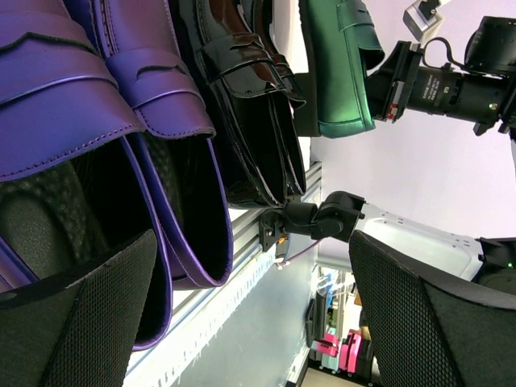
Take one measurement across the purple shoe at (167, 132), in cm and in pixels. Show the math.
Actual size: about 5.1 cm
Edges: (131, 147), (208, 117)
Size in the image = sqrt((208 - 131)^2 + (147 - 117)^2) = 83 px
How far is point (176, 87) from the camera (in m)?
0.19
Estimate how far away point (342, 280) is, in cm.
106.7
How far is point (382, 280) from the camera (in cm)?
10.7
